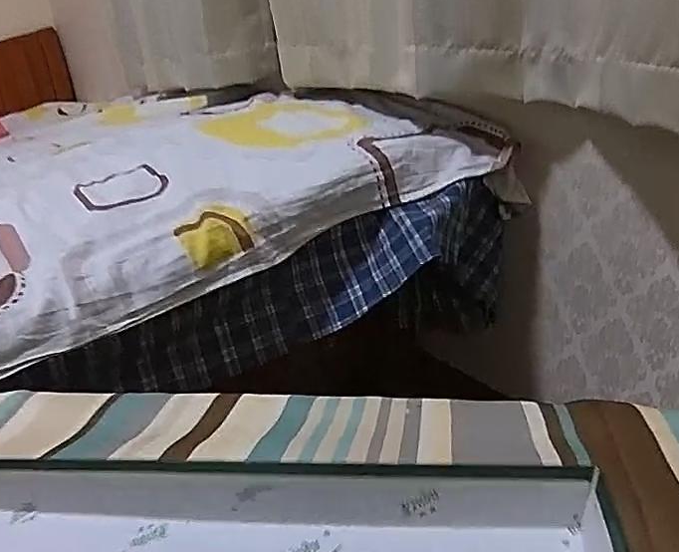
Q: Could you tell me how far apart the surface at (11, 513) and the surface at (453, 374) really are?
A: about 95.8 cm
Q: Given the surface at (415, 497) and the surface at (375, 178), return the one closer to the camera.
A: the surface at (415, 497)
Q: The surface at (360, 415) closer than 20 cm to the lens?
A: no
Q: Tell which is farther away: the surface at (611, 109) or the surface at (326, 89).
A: the surface at (326, 89)
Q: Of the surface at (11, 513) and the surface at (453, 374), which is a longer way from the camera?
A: the surface at (453, 374)
